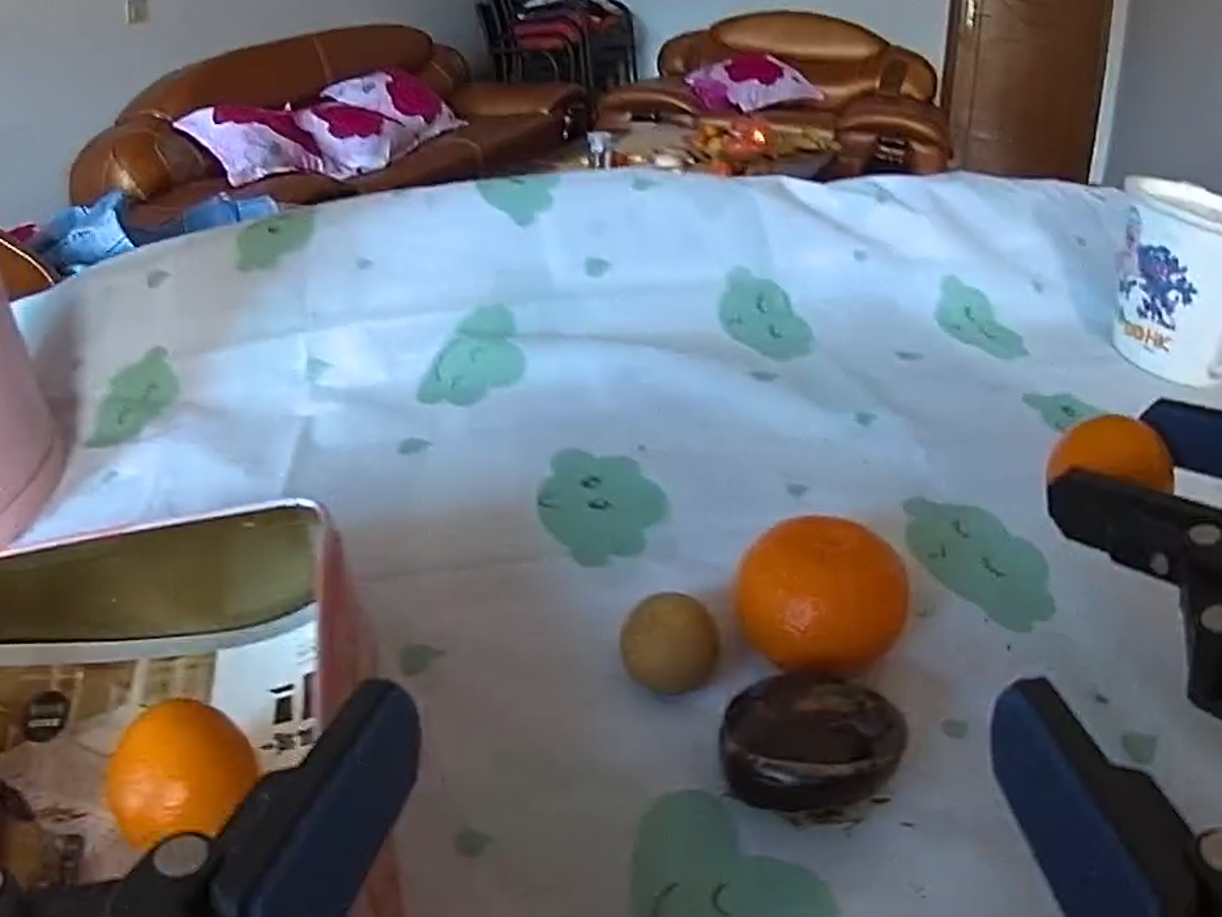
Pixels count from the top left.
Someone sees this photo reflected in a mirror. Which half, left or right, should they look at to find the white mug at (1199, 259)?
left

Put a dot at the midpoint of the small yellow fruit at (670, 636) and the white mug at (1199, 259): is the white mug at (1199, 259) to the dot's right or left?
right

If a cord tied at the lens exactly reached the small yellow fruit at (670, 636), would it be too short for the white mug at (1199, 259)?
yes

